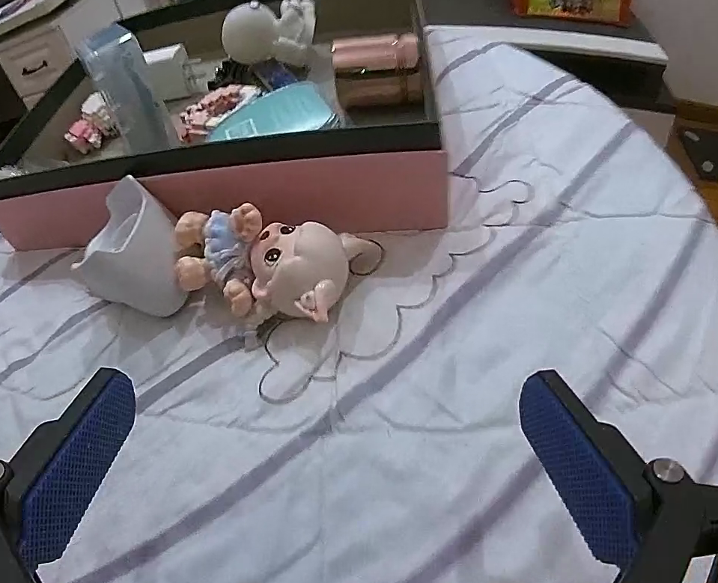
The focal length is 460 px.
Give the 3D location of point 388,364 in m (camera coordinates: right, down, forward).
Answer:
(0.012, 0.029, 0.180)

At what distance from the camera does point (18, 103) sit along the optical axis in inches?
68.09

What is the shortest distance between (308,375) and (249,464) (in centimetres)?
4.3

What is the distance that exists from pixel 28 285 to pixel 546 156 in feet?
1.031

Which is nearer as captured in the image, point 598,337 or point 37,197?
point 598,337

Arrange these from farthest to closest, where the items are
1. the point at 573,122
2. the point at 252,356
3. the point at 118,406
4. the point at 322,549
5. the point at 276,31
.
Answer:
the point at 276,31, the point at 573,122, the point at 252,356, the point at 322,549, the point at 118,406

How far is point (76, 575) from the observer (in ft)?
0.444

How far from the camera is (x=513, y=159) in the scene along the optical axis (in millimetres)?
234

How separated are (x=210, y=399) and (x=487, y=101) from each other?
0.234m

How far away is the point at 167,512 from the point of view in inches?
6.04

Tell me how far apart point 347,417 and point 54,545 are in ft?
0.392

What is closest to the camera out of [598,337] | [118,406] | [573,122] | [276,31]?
[118,406]

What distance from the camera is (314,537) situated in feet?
0.475

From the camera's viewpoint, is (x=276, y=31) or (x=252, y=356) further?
(x=276, y=31)

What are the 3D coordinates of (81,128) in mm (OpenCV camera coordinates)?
(-208, -119, 286)

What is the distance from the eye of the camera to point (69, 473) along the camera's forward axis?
73 mm

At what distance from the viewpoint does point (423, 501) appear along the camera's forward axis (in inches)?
5.81

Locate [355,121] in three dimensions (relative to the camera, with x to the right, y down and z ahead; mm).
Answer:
(-1, -102, 266)

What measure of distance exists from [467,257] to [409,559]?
128 mm

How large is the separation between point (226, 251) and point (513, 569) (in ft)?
0.547

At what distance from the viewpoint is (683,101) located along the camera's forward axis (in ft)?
4.016

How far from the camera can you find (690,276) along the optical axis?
0.178 m

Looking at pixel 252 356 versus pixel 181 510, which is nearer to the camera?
pixel 181 510
